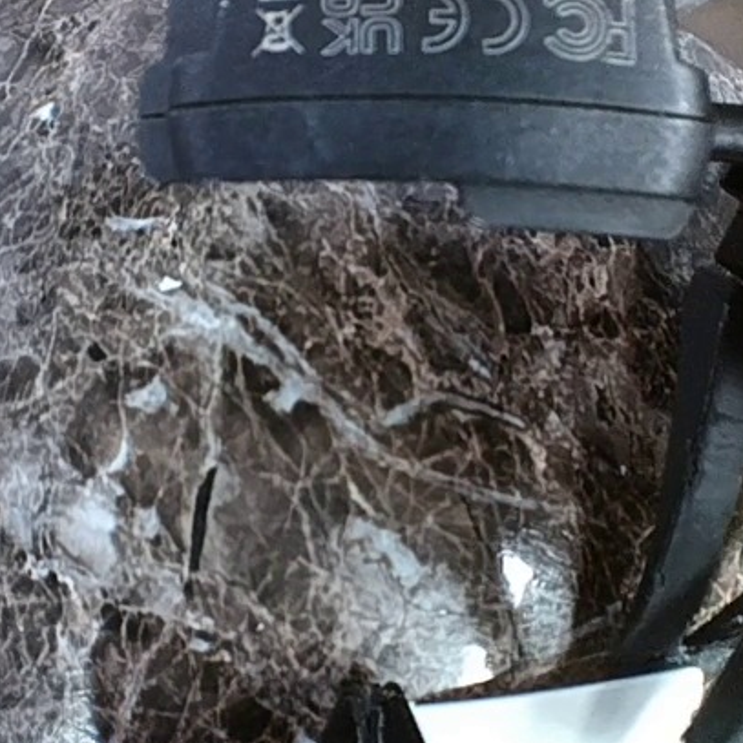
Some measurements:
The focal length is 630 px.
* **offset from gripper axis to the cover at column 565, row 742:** 1.4 inches right, then 0.4 inches down
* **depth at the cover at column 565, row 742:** 3.7 inches
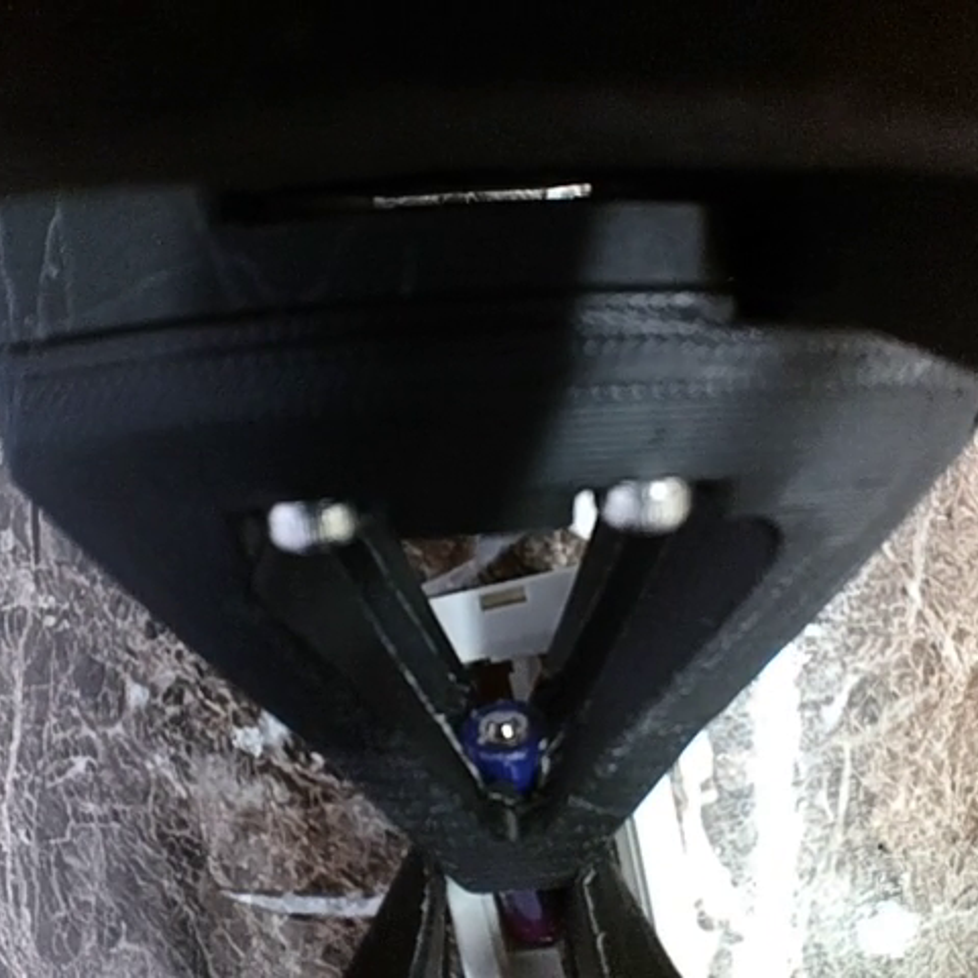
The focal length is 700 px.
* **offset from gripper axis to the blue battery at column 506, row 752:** 0.0 inches left, then 1.2 inches up
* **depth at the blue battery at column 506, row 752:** 2.9 inches
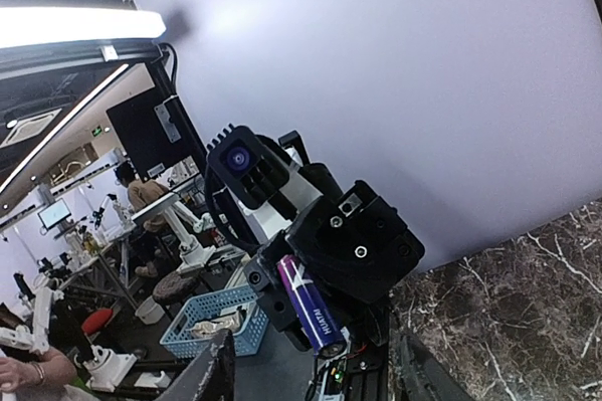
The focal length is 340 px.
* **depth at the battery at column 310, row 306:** 4.2 inches
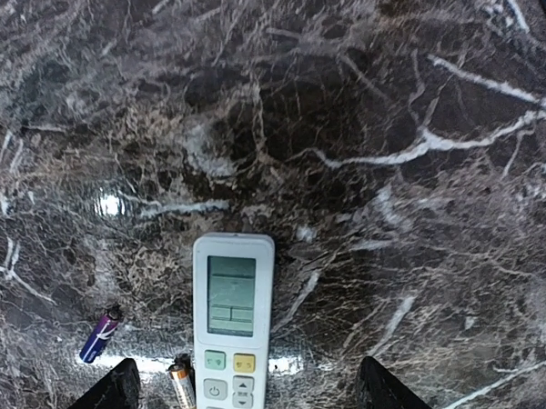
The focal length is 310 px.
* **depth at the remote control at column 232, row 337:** 5.4 inches
